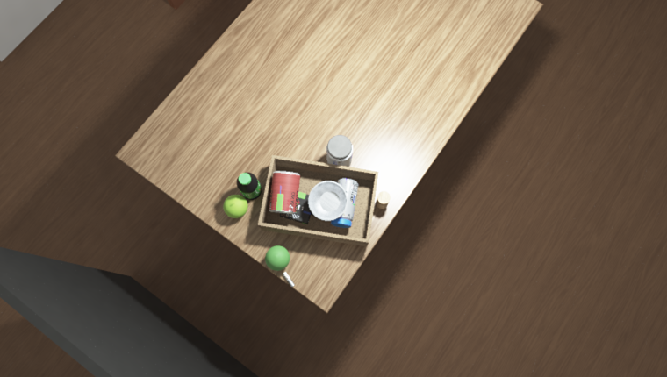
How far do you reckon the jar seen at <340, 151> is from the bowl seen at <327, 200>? 0.14m
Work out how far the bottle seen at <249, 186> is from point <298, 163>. 0.15m
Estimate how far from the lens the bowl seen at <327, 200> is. 1.39m
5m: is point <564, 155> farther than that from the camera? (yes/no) No
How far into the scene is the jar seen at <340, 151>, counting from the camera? 1.37m
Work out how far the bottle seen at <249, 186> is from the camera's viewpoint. 1.36m
